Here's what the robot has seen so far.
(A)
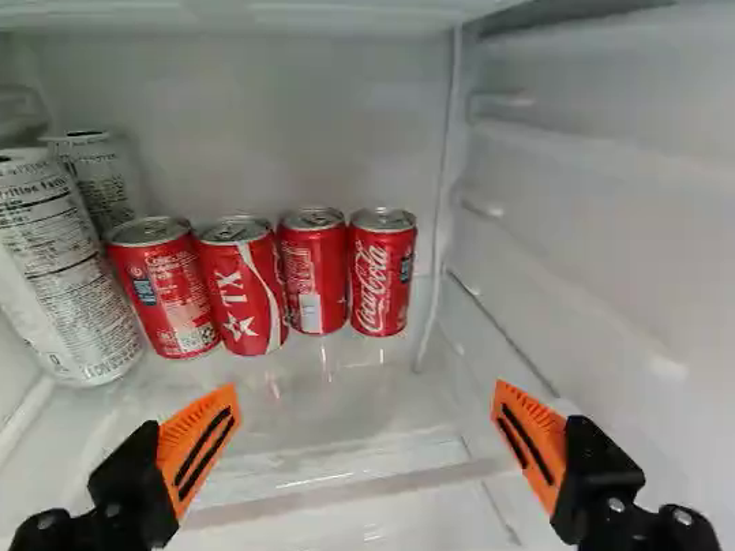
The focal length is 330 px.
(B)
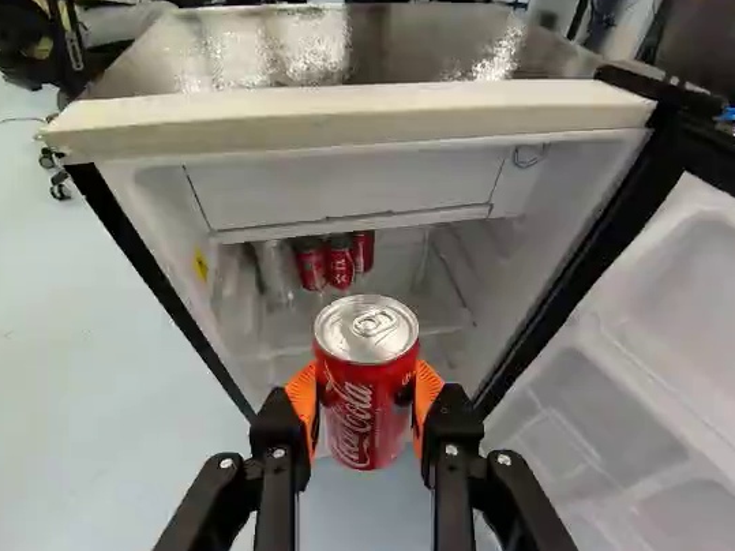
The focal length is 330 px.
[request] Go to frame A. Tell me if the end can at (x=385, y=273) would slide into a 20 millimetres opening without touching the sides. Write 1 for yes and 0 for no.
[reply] 0
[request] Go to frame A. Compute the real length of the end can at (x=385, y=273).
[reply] It's about 113 millimetres long.
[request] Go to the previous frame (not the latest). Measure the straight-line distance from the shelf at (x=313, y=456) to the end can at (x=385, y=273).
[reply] Around 253 millimetres.
